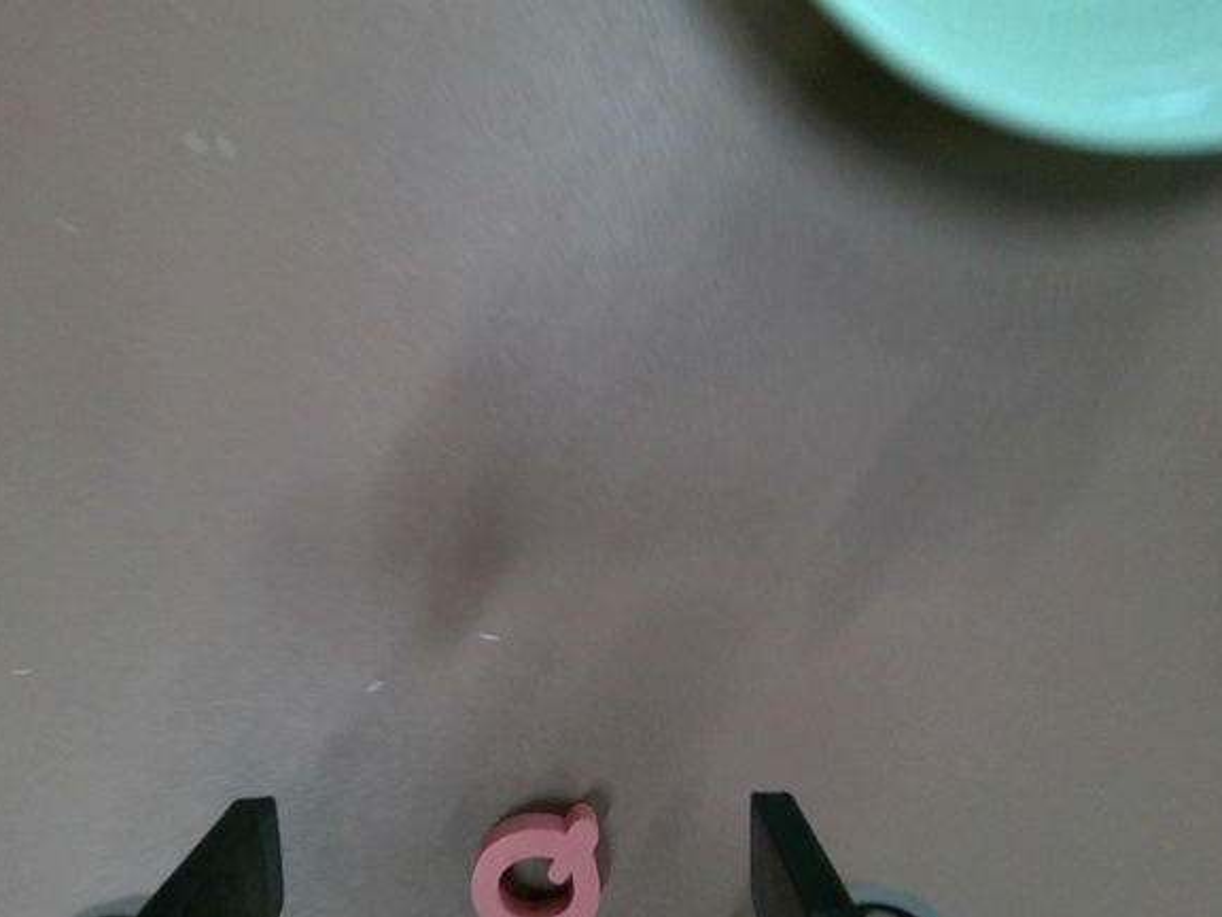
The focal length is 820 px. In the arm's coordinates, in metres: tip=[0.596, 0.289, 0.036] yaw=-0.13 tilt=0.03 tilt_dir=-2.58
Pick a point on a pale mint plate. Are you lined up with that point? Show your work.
Pale mint plate: at (1112, 75)
Where the gripper would land: (529, 725)
Error right in the picture ≈ 0.130 m
Error up in the picture ≈ 0.149 m
Picture right, in the arm's axes = (cos(yaw), sin(yaw)) = (cos(-0.13), sin(-0.13)) = (0.992, -0.130)
Picture up, in the arm's axes = (-sin(yaw), cos(yaw)) = (0.130, 0.992)
Move = error right * picture right + error up * picture up = 0.130 * (0.992, -0.130) + 0.149 * (0.130, 0.992) = (0.148, 0.131) m
Goal = tip + move = (0.596, 0.289) + (0.148, 0.131) = (0.744, 0.420) m
Length of the move = sqrt(0.148^2 + 0.131^2) = 0.198 m
Lined up (within 0.02 m)? 0.198 >= 0.02, so no
